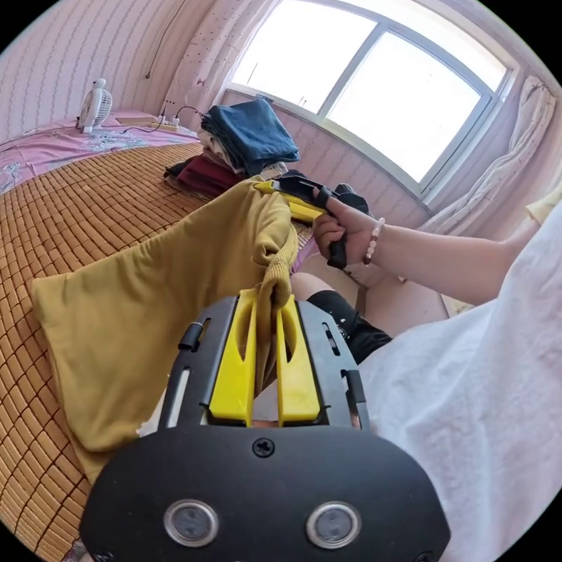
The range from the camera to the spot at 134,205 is 400 millimeters.
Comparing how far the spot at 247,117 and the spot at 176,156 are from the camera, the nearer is the spot at 247,117.
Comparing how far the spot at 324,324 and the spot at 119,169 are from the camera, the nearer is the spot at 324,324.
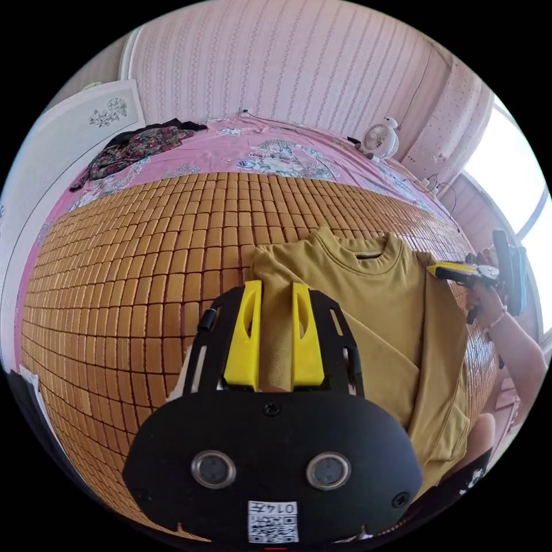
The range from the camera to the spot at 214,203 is 250 millimeters.
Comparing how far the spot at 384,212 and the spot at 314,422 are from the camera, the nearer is the spot at 314,422.
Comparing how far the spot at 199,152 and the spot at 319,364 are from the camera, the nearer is the spot at 319,364.
